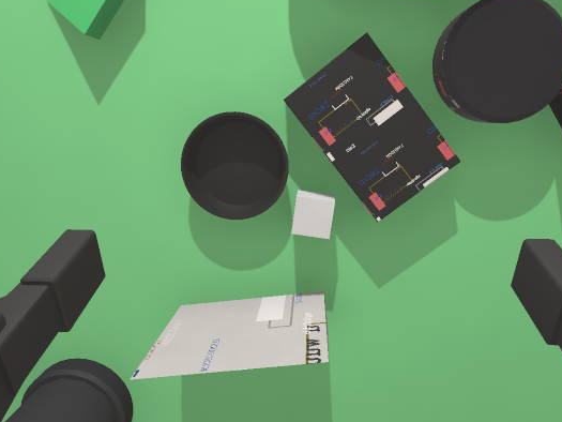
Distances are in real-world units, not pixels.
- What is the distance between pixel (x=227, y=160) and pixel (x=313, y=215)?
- 8 cm
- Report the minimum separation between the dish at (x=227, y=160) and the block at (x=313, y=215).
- 1 cm
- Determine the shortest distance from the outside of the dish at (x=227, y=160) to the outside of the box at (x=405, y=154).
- 2 cm
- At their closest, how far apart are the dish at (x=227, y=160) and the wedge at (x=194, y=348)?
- 7 cm
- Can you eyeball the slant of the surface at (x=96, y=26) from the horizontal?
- 89 degrees
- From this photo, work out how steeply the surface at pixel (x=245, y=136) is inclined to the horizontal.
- 0 degrees
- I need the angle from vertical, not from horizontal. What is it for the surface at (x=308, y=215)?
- 90 degrees
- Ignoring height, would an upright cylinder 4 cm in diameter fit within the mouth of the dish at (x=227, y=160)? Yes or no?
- yes
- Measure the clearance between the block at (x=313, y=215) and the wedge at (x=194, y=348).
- 5 cm
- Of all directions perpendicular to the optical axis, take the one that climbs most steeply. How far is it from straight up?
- 77 degrees
